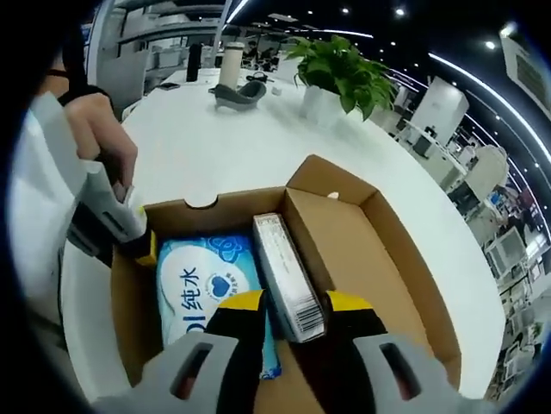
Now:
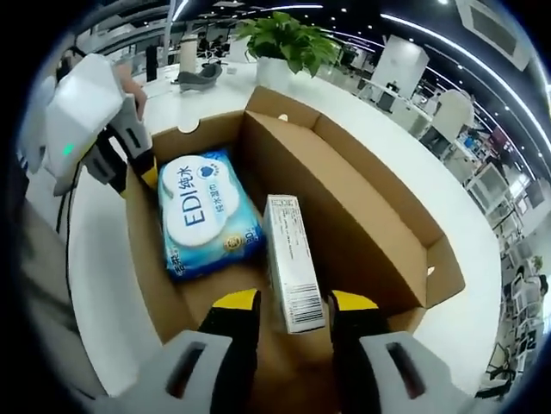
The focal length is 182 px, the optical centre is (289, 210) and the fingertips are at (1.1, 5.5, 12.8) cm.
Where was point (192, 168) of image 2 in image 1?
[200, 275]
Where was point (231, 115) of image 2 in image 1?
[265, 192]
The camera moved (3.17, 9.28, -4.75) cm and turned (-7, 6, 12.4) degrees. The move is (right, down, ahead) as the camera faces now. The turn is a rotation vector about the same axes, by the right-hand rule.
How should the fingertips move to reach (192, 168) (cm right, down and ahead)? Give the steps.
In image 1: (200, 275)
Lens distortion: too large to triangulate
Estimated depth ≈ 16.8 cm
Right of the camera ≈ -10.2 cm
Down from the camera ≈ -4.4 cm
From the fingertips = (right, down, depth) - fingertips = (-10.2, -4.4, 16.8) - (1.1, 5.5, 12.8) = (-11.3, -9.9, 4.0) cm
If I closed now, would that point be between the fingertips? no
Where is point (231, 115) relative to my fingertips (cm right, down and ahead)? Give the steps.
In image 1: (265, 192)
Lens distortion: too large to triangulate
Estimated depth ≈ 19.8 cm
Right of the camera ≈ -7.3 cm
Down from the camera ≈ -12.0 cm
From the fingertips = (right, down, depth) - fingertips = (-7.3, -12.0, 19.8) - (1.1, 5.5, 12.8) = (-8.4, -17.5, 7.0) cm
If I closed now, would that point be between the fingertips? no
